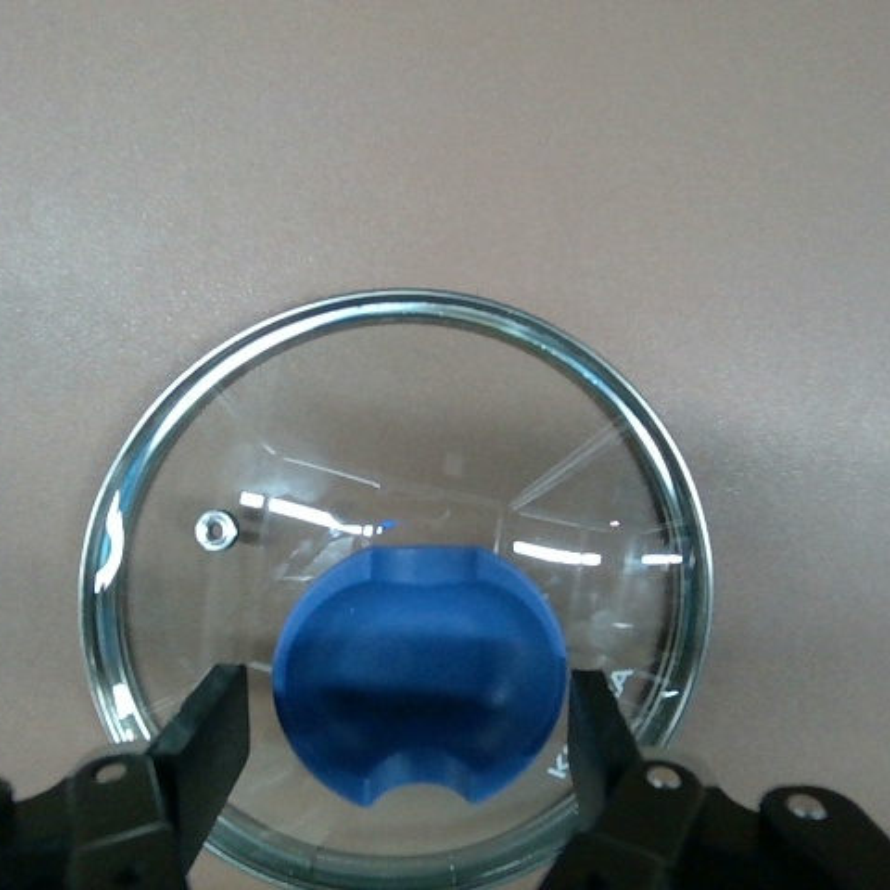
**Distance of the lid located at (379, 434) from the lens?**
The camera is 19.8 cm from the lid located at (379, 434).

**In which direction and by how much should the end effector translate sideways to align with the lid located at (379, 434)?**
I'd say 1.0 cm left.

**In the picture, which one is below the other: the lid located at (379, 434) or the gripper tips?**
In the picture, the gripper tips are below the lid located at (379, 434).

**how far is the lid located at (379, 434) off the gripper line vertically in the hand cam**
Offset is 6.4 cm up.

